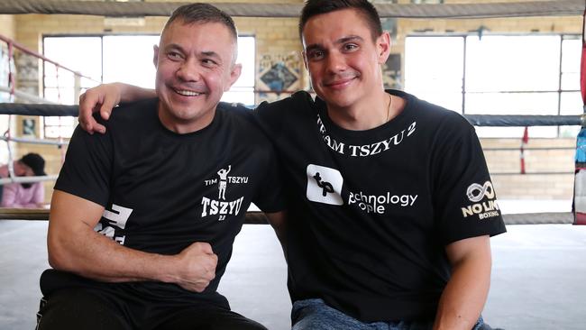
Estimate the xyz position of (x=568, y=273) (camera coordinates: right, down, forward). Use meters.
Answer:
(1.26, 0.50, 2.33)

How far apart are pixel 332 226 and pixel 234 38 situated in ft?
1.60

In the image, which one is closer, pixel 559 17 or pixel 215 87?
pixel 215 87

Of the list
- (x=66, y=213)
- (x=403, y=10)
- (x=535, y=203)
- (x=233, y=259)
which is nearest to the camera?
(x=66, y=213)

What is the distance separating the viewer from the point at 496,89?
7973mm

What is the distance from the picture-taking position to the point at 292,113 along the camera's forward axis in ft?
4.02

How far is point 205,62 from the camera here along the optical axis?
44.6 inches

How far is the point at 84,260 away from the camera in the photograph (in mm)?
1033

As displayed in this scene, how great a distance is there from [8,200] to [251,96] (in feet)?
14.1

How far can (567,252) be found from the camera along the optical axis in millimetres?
2846

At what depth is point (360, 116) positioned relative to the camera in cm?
112

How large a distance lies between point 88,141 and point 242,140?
0.34 meters

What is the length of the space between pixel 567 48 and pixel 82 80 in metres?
7.67

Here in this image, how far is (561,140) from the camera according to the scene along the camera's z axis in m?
8.01

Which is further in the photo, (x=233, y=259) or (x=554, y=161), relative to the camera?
(x=554, y=161)

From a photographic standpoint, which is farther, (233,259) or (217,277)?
(233,259)

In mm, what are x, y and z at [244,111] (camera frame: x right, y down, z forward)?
(-123, -137, 1297)

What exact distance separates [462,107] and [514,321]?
6.81 metres

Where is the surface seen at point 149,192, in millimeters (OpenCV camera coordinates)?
(-321, 61, 1132)

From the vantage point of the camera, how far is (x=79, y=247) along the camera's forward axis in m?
1.03

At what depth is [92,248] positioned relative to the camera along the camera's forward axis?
3.38 feet

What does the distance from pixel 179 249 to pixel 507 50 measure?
314 inches

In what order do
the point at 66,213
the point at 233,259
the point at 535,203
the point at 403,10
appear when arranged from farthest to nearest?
the point at 535,203 → the point at 233,259 → the point at 403,10 → the point at 66,213
